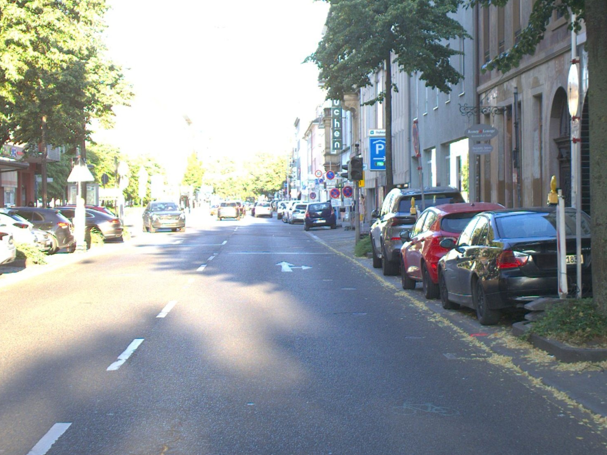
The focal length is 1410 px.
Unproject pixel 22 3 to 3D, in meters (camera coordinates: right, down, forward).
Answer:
(-6.59, -5.23, 32.93)

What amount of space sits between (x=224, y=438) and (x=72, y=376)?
12.0 feet

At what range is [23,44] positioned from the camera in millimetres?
32599

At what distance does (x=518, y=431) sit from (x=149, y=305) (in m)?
11.8

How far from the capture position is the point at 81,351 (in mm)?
14490

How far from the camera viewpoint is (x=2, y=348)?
594 inches

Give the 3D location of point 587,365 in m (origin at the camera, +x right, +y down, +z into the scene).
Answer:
(2.58, 1.25, 12.85)

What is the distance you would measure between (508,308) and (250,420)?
7644 mm

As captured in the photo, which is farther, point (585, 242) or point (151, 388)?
point (585, 242)

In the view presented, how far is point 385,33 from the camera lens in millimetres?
36610

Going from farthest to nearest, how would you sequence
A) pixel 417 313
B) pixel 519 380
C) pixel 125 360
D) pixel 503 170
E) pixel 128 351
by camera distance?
pixel 503 170, pixel 417 313, pixel 128 351, pixel 125 360, pixel 519 380

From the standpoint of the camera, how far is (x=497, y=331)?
16.8 metres

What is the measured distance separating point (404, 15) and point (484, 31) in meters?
8.49

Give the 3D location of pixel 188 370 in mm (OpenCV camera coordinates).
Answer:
(-1057, 1305, 12952)

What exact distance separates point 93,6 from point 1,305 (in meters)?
13.1

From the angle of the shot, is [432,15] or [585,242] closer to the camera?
[585,242]

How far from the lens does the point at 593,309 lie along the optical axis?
14.4 m

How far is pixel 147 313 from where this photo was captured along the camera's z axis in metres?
19.3

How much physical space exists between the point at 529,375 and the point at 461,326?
4.98 meters

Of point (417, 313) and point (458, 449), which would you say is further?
point (417, 313)

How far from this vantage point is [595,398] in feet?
36.4

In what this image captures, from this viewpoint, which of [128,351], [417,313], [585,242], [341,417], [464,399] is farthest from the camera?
[417,313]

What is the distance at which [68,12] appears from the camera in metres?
32.7
